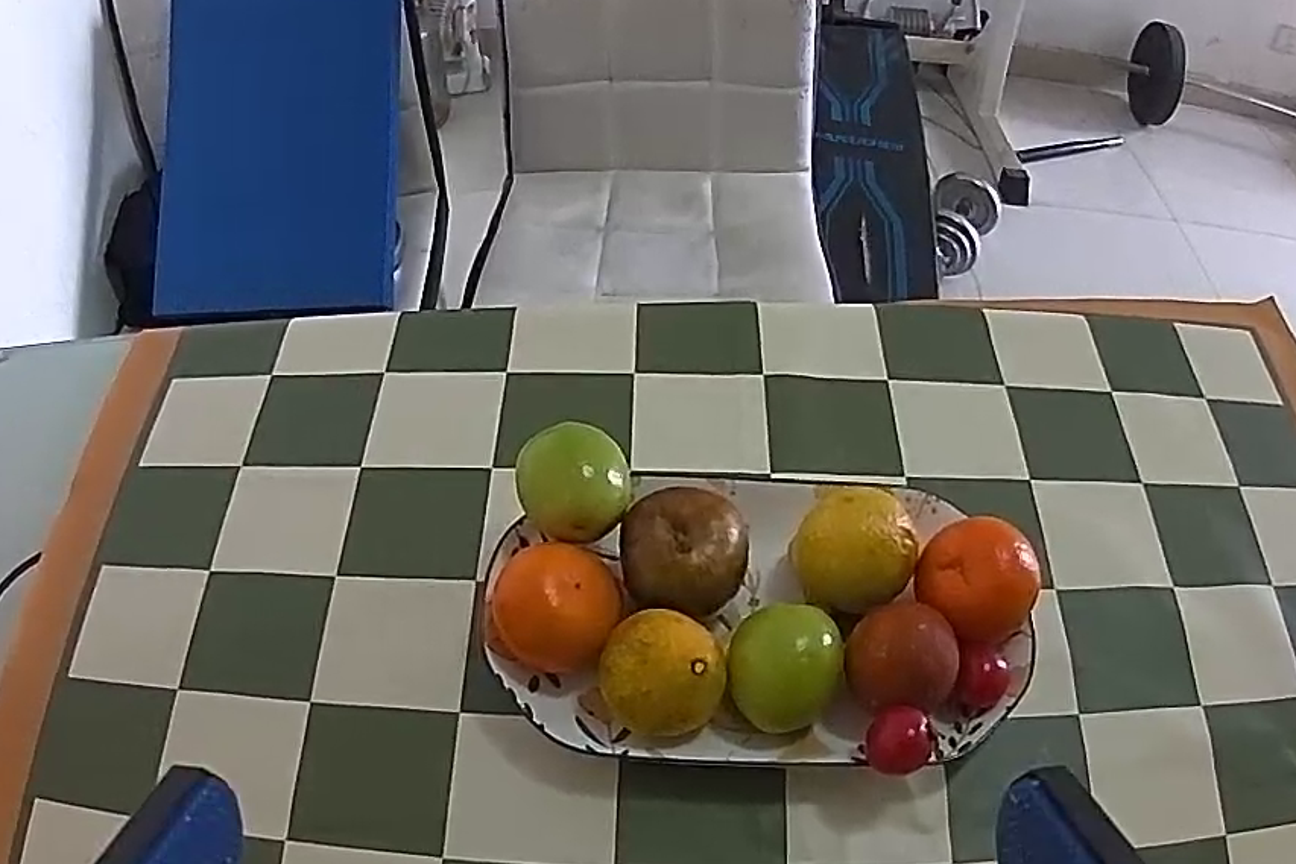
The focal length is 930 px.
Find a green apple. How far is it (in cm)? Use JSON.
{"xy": [572, 479], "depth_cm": 44.5}
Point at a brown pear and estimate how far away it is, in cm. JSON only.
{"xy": [685, 548], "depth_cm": 43.0}
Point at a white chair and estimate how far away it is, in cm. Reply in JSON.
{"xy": [658, 78], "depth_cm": 109.8}
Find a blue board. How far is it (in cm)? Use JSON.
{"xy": [280, 138], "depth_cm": 97.0}
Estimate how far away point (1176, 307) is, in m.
0.608
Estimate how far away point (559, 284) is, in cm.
106.7
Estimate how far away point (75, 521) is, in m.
0.529
